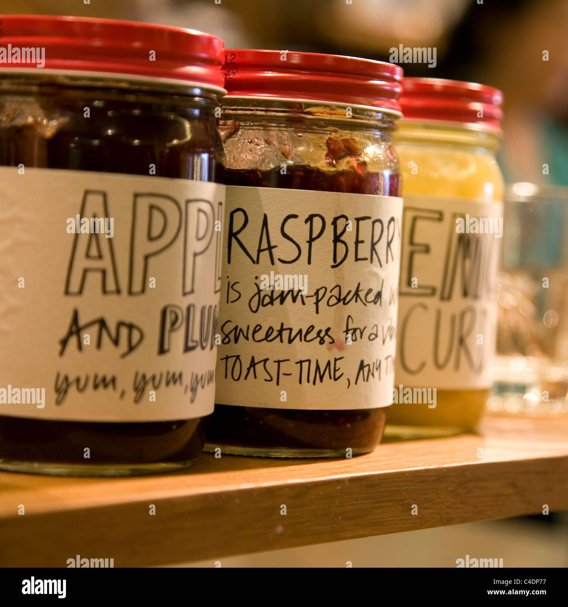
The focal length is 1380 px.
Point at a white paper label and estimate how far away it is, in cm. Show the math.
Pixel: (309, 299)
Opposite edges: (301, 408), (316, 191)
Size in the image = sqrt((316 - 301)**2 + (408 - 191)**2) = 218 px
Actual size ~ 6.9 cm
Distance from the camera = focal length * actual size / size in the image = 1380 * 6.9 / 218 = 43.7 cm
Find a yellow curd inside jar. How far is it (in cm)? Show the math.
Pixel: (444, 183)
Opposite edges: (437, 433), (449, 122)
Size in the image = sqrt((449 - 437)**2 + (433 - 122)**2) = 311 px
Actual size ~ 11.7 cm
Distance from the camera = focal length * actual size / size in the image = 1380 * 11.7 / 311 = 51.9 cm
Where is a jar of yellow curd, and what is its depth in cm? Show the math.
Pixel: (447, 255)
Opposite edges: (440, 434), (454, 82)
Size in the image = sqrt((454 - 440)**2 + (434 - 82)**2) = 352 px
Actual size ~ 13.1 cm
Distance from the camera = focal length * actual size / size in the image = 1380 * 13.1 / 352 = 51.4 cm
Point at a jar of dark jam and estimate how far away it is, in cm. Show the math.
Pixel: (309, 256)
Opposite edges: (299, 456), (314, 56)
Size in the image = sqrt((314 - 299)**2 + (456 - 56)**2) = 400 px
Actual size ~ 12.9 cm
Distance from the camera = focal length * actual size / size in the image = 1380 * 12.9 / 400 = 44.5 cm
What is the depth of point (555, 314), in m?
0.632
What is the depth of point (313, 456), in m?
0.449
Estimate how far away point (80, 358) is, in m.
0.397
